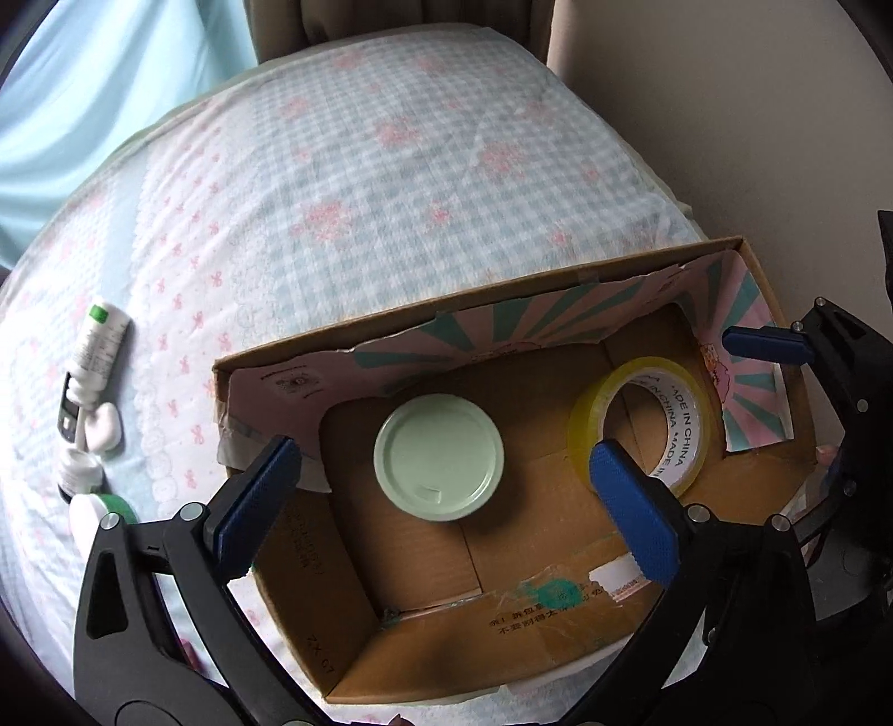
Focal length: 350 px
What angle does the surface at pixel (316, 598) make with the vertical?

9 degrees

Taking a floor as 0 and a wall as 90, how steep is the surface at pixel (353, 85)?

0 degrees

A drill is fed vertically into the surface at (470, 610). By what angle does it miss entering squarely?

89 degrees

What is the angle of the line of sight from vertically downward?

13 degrees

